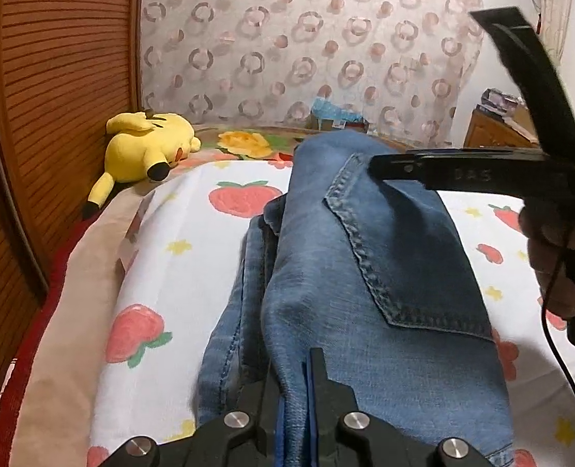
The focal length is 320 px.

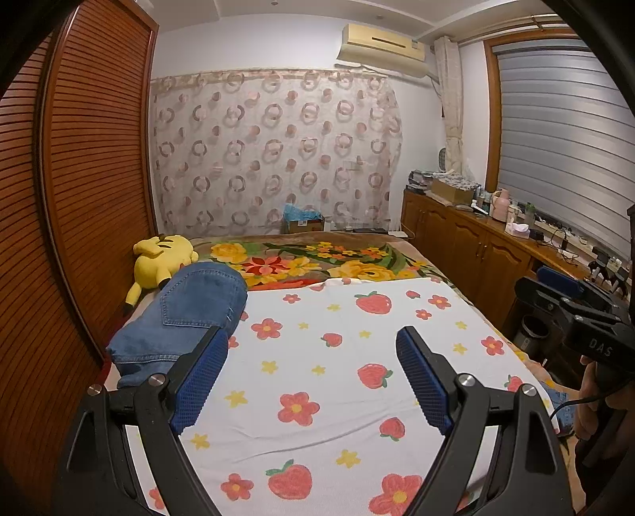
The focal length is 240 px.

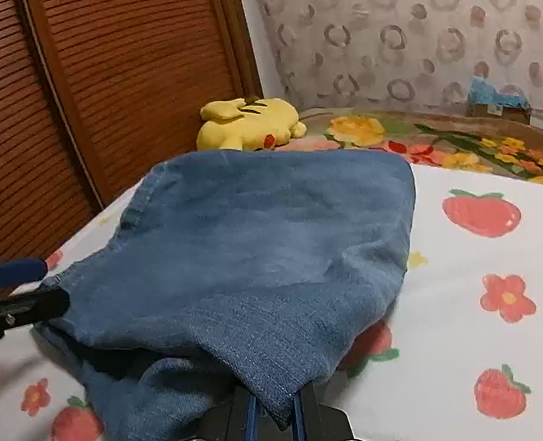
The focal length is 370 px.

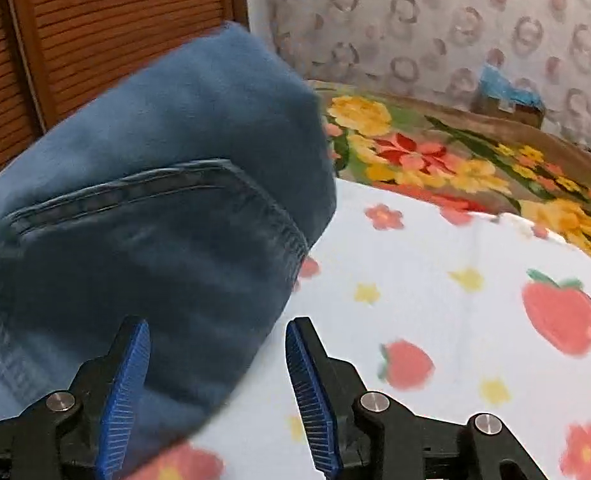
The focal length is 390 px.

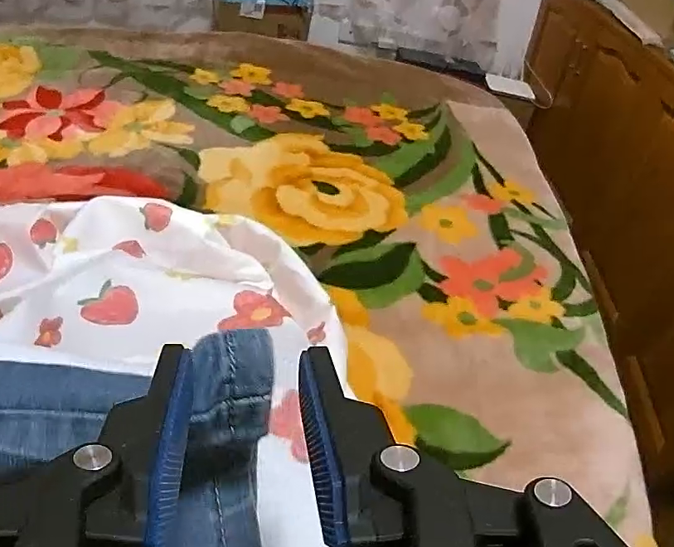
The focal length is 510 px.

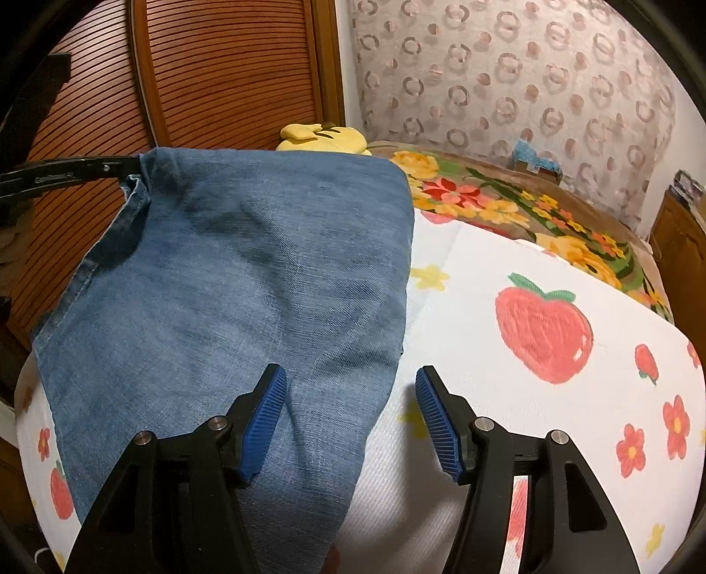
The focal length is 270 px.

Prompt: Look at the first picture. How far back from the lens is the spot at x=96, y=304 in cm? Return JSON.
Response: {"value_cm": 41.3}

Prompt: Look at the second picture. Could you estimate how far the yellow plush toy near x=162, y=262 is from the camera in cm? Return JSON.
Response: {"value_cm": 79.4}

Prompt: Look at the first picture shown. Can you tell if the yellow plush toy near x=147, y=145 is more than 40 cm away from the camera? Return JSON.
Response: {"value": true}

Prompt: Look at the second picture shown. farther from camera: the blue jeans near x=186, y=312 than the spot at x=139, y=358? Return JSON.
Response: {"value": true}

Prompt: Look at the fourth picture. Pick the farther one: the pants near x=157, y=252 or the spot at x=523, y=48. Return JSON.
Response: {"value": "spot at x=523, y=48"}

